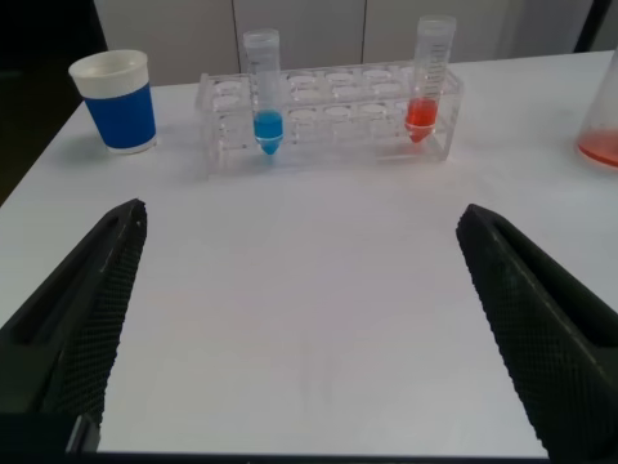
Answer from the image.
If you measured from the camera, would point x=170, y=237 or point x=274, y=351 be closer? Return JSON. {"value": "point x=274, y=351"}
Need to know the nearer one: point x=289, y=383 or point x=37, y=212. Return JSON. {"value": "point x=289, y=383"}
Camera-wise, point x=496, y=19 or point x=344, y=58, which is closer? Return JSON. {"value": "point x=496, y=19"}
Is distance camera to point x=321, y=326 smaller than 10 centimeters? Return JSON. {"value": false}
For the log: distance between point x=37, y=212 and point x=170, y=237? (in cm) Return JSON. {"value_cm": 14.5}
